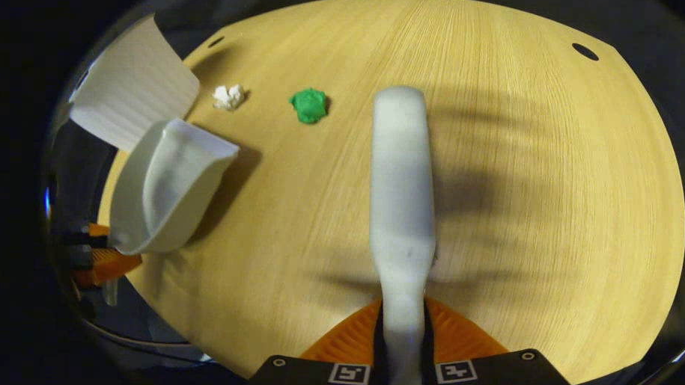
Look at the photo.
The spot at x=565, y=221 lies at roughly 4.9 in from the camera.
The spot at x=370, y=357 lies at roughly 3.0 in from the camera.
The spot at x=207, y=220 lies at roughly 8.7 in from the camera.
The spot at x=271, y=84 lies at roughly 10.2 in from the camera.
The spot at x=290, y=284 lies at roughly 6.9 in from the camera.
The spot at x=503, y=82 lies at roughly 6.9 in from the camera.
